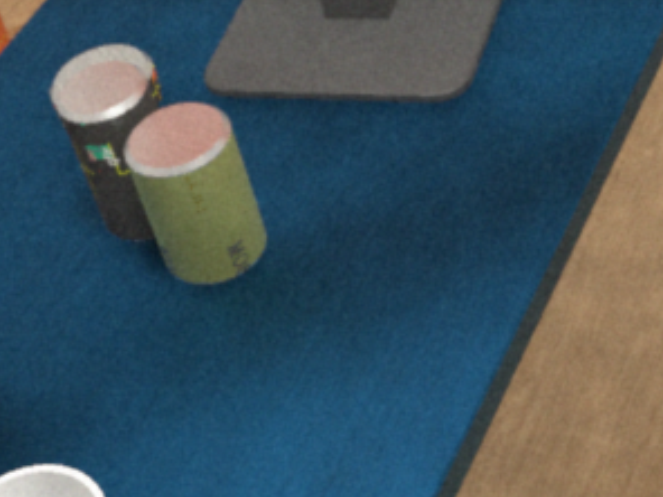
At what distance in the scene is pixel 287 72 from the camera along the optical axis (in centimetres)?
127.8

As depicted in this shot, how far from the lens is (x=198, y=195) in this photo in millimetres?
1077

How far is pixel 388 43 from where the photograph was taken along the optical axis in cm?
127.7

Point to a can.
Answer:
(195, 193)

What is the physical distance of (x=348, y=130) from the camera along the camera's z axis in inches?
48.30
